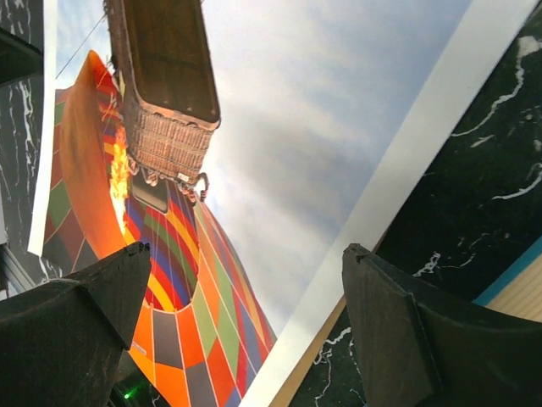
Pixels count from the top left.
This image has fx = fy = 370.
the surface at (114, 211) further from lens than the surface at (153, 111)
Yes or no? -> yes
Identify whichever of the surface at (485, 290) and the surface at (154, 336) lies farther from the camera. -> the surface at (154, 336)
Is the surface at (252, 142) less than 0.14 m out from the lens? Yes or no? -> no
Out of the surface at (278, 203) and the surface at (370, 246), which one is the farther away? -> the surface at (278, 203)
